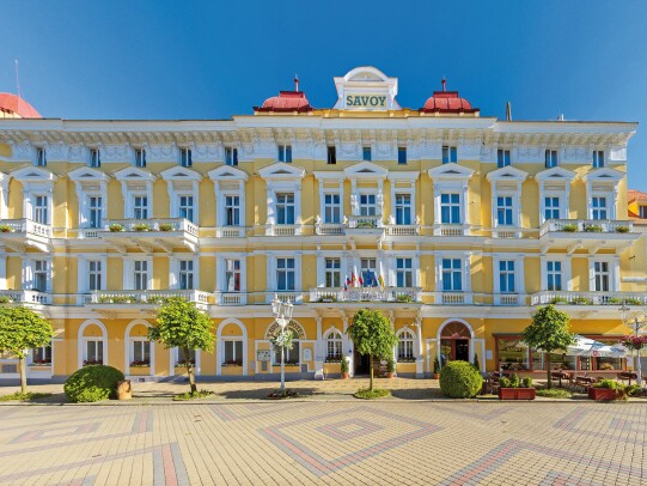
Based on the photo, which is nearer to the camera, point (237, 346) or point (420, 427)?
point (420, 427)

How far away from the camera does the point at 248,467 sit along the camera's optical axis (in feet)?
32.9

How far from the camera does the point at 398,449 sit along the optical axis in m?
11.2

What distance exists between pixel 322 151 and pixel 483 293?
1429cm

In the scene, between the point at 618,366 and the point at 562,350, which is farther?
the point at 618,366

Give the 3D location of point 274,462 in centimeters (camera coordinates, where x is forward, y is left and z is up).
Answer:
(1035, 143, -642)

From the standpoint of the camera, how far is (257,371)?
22.9 metres

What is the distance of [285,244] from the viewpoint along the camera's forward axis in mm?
23293

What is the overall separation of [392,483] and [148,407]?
12774 millimetres

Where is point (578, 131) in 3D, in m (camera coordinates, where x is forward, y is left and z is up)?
(23.35, -16.80, 7.38)

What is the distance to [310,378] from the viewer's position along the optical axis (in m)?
22.6

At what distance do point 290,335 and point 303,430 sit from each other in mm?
6255

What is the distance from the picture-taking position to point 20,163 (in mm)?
24046

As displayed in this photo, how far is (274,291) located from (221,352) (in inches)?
207

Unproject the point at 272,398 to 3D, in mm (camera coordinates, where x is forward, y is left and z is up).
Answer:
(17952, 2605, -7851)

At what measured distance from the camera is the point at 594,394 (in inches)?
675

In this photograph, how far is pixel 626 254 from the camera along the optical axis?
23.9 m

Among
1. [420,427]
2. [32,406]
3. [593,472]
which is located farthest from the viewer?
[32,406]

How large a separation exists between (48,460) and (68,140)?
68.9ft

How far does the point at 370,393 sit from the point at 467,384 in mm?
4679

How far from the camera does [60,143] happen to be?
24096mm

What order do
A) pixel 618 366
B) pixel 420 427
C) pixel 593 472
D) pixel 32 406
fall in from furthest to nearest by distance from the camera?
pixel 618 366
pixel 32 406
pixel 420 427
pixel 593 472

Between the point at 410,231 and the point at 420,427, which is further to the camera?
the point at 410,231
